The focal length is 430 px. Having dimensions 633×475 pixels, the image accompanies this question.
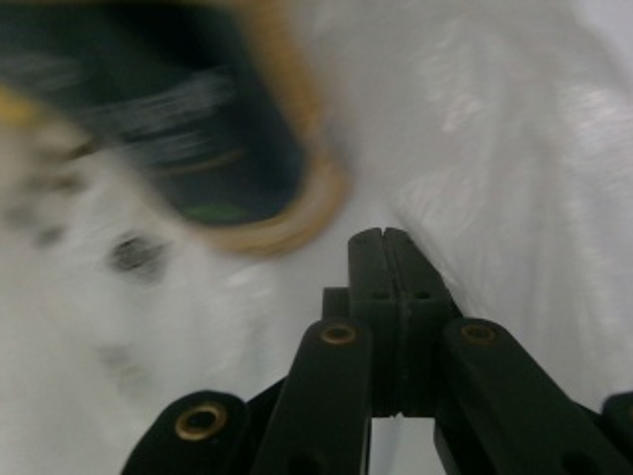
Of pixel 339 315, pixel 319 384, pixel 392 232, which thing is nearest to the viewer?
pixel 319 384

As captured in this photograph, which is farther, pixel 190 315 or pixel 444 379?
pixel 190 315

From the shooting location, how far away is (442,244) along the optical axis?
0.163 metres

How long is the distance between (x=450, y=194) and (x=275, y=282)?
7.5cm

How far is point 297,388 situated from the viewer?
61mm

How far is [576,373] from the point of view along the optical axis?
13.7 cm

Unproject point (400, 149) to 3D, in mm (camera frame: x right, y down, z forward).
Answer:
(34, -36, 172)

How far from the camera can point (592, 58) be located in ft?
0.537

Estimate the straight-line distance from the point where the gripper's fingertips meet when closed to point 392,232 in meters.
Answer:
0.024

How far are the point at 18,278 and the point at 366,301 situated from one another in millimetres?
160

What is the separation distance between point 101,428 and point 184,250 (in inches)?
2.70

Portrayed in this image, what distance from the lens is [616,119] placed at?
0.516 ft

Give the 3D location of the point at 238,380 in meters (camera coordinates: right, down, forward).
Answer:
(-0.026, 0.049, 0.147)

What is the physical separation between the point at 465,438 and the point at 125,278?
5.72 inches

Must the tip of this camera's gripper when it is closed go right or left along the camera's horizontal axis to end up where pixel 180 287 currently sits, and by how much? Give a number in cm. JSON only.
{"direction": "left", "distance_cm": 6.8}

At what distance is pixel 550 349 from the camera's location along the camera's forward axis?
0.471 ft

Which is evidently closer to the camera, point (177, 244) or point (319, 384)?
point (319, 384)

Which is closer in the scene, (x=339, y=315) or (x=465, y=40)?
(x=339, y=315)

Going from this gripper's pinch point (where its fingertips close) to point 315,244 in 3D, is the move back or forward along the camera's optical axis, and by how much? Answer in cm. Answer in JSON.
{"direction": "forward", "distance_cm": 5.1}

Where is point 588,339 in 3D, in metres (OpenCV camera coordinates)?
(0.093, 0.035, 0.141)

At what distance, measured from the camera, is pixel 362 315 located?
83 mm

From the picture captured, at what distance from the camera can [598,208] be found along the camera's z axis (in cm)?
15.3

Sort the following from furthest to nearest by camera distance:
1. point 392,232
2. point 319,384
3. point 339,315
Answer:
point 392,232 → point 339,315 → point 319,384

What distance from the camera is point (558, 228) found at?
0.155 m

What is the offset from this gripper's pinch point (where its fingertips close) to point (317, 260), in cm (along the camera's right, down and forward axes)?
(-1.6, 0.1, 4.9)

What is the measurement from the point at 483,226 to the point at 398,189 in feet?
0.118

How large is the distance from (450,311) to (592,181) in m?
0.113
